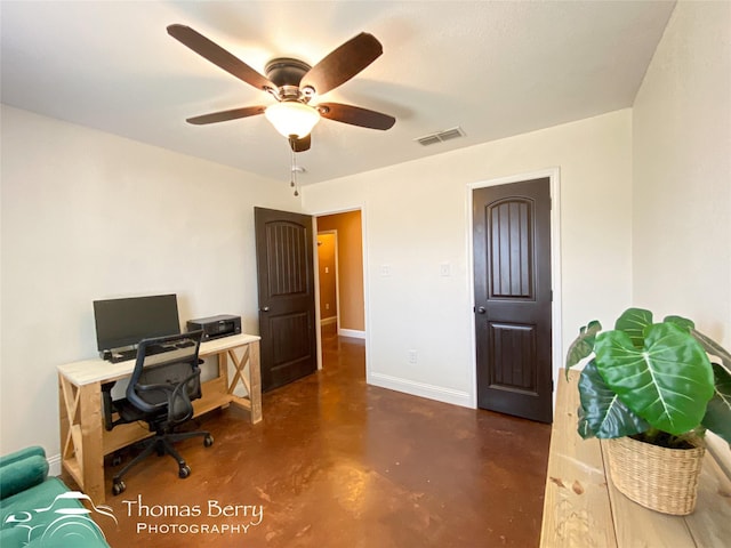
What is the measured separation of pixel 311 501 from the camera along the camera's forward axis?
180cm

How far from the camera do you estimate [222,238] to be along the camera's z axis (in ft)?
10.3

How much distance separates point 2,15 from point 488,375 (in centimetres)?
357

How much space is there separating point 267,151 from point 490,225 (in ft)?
6.80

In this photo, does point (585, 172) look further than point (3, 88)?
Yes

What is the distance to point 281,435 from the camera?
2531 mm

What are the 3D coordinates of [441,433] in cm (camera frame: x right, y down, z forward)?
(61, 128, 250)

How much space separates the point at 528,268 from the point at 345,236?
157 inches

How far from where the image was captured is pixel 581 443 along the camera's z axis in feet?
3.46

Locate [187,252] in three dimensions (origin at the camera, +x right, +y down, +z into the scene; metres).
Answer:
(-1.63, -0.19, 2.87)

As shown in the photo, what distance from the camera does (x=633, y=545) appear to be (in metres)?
0.65

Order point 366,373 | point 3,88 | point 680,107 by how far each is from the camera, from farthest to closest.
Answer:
point 366,373 > point 3,88 > point 680,107

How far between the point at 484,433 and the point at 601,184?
2077 millimetres

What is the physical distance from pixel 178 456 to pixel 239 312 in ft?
4.74

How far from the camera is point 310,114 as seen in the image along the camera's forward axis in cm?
155

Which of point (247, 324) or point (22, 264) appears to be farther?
point (247, 324)

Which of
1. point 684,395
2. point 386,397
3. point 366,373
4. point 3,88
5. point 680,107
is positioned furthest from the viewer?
point 366,373

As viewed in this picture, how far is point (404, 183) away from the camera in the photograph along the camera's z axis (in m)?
3.19

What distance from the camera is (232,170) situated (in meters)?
3.21

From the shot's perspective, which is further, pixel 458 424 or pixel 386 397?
pixel 386 397

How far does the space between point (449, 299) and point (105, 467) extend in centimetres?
296

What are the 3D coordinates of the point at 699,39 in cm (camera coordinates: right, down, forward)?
(115, -81, 107)

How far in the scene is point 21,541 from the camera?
3.44 feet
